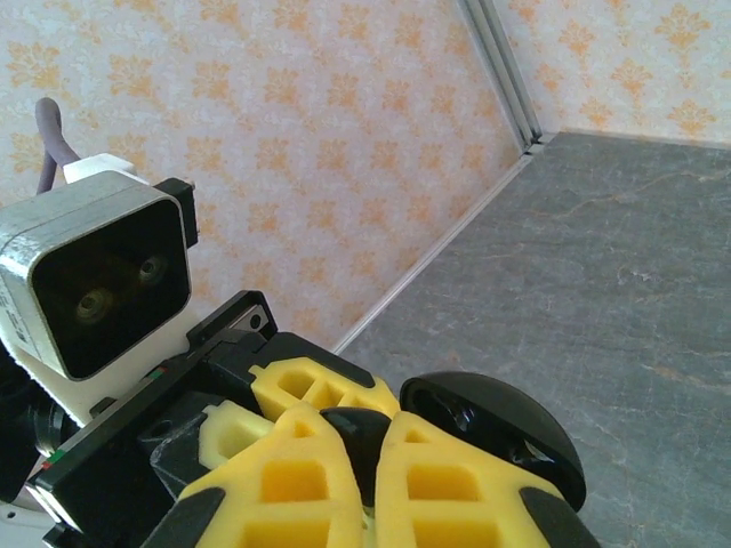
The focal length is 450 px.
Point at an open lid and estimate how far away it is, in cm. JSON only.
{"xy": [503, 428], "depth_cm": 10.0}
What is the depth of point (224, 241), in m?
0.660
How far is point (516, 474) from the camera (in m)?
0.067
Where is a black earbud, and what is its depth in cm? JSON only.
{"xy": [356, 449], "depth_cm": 7.7}
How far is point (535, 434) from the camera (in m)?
0.096
